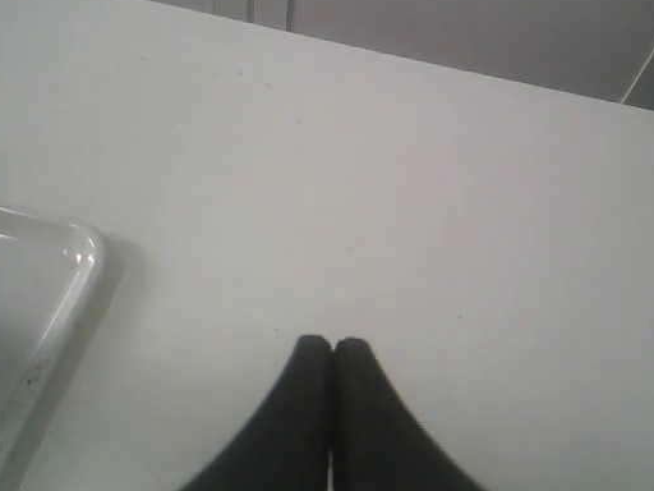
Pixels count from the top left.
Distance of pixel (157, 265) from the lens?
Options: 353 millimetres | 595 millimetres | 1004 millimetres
353 millimetres
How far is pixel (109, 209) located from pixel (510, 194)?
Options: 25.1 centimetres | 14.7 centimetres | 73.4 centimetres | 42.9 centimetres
25.1 centimetres
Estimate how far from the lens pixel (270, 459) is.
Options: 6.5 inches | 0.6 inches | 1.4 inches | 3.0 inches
3.0 inches
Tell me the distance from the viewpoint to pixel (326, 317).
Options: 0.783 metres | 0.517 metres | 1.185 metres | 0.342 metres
0.342 metres
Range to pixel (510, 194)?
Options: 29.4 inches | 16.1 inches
16.1 inches
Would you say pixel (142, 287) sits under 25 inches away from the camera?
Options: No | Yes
Yes
